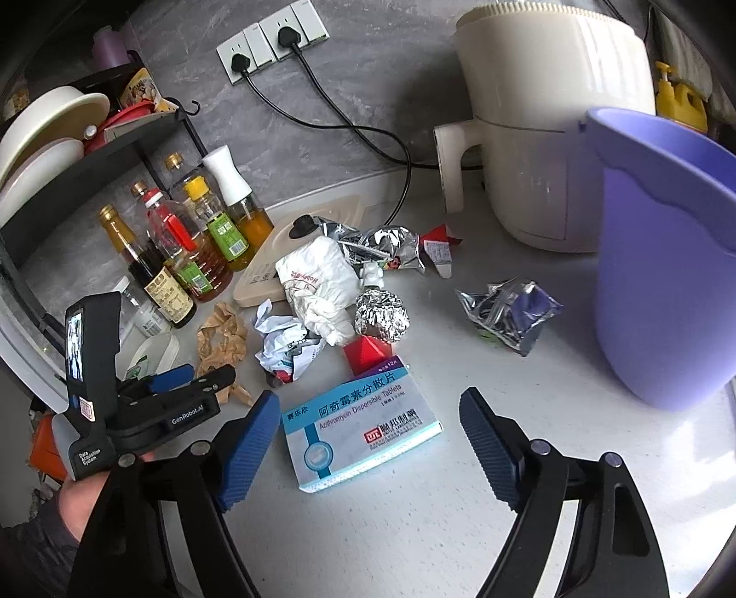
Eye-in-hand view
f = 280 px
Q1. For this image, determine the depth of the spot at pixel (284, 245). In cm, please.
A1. 39.9 cm.

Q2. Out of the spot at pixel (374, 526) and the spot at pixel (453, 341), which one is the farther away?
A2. The spot at pixel (453, 341).

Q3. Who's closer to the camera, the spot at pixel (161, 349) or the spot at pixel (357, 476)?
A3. The spot at pixel (357, 476).

